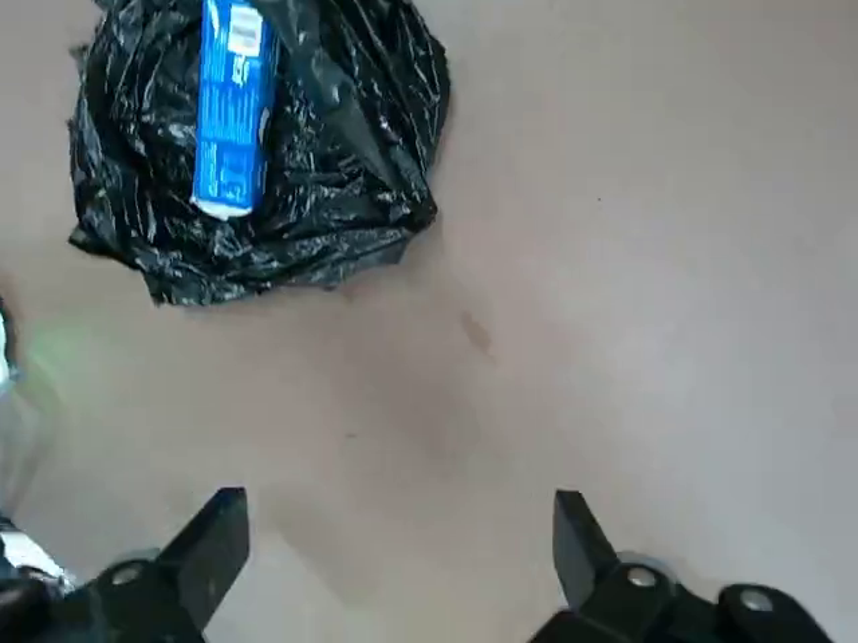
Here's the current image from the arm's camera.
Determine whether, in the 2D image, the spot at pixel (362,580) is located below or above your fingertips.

below

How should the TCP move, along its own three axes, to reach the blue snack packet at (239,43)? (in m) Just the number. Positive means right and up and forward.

(-0.161, 0.256, 0.317)

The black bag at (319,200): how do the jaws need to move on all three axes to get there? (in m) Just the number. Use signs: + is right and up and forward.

(-0.113, 0.134, 0.395)

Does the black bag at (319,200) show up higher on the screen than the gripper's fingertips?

yes

